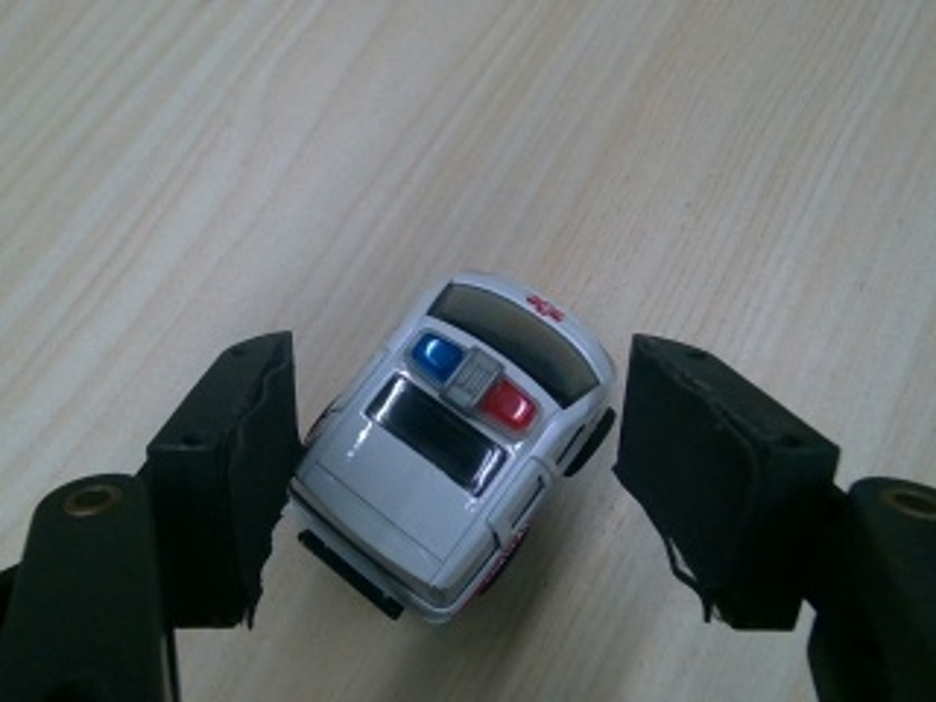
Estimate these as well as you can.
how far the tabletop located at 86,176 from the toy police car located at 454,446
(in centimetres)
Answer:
11.7
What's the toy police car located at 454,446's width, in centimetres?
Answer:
3.4
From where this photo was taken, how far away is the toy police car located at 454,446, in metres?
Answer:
0.096
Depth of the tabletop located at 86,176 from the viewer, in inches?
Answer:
6.0
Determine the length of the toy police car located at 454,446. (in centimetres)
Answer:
5.7
